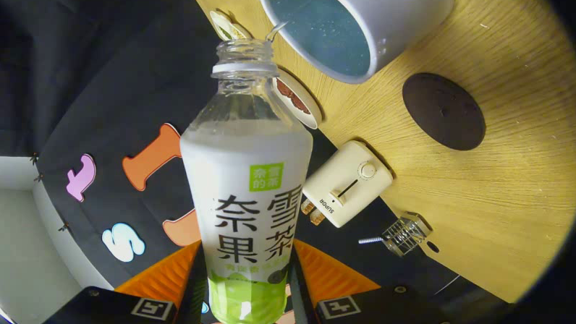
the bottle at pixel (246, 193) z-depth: 0.086 meters
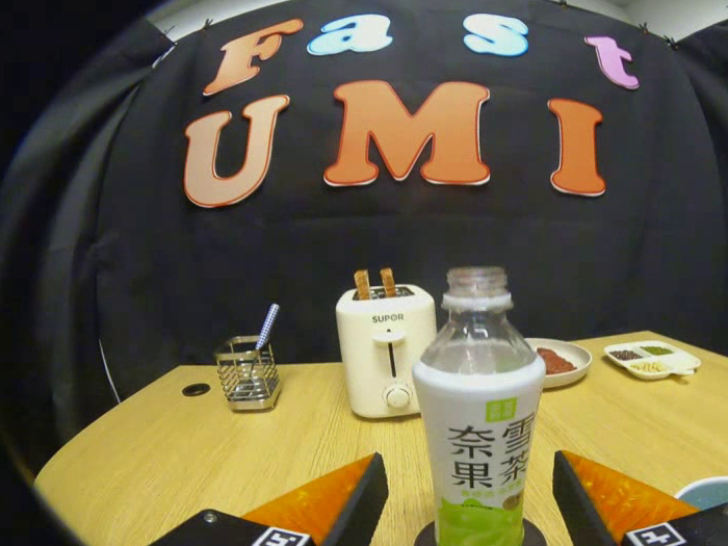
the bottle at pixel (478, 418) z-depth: 0.104 meters
